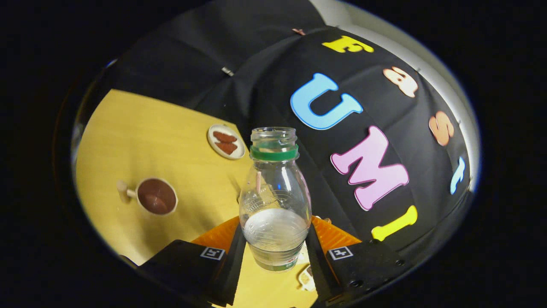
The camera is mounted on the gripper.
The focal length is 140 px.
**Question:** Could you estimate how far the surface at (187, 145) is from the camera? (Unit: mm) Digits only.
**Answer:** 445

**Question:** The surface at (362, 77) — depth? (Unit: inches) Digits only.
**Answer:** 20.6

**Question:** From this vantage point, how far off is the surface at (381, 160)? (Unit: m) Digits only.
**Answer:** 0.496

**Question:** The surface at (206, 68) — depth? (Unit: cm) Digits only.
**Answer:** 65.2

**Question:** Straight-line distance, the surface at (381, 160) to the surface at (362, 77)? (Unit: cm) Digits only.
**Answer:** 51.4

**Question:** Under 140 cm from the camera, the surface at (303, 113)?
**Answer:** yes

